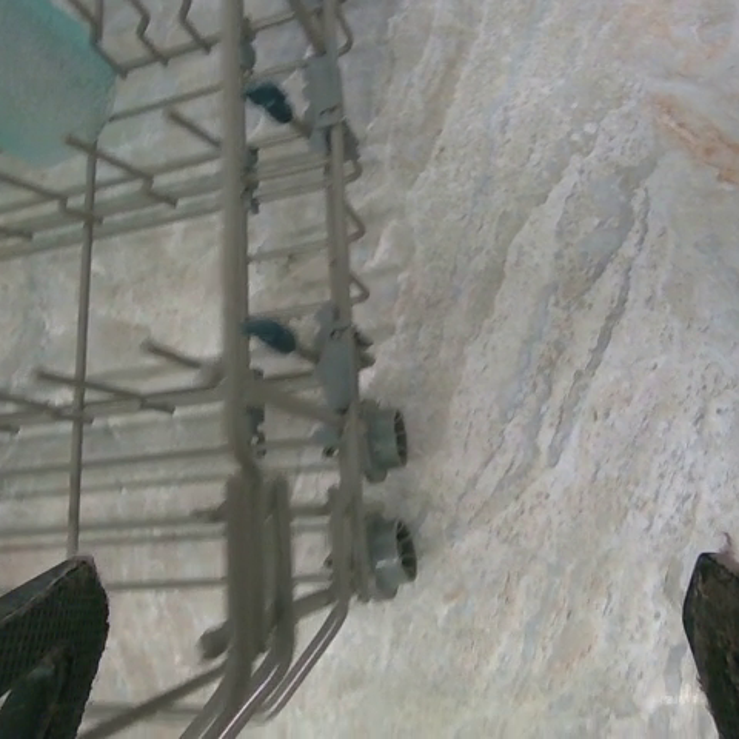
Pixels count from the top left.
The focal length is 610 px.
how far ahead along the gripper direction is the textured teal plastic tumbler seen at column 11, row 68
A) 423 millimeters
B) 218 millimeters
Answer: B)
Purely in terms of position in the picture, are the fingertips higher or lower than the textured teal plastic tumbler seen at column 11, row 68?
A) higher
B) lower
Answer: B)
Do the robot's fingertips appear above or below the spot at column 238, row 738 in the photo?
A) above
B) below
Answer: A)
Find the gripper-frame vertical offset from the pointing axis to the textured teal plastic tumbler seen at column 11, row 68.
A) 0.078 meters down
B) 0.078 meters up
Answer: B)
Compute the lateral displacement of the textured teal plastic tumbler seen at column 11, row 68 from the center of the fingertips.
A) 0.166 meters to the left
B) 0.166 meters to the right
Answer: A)
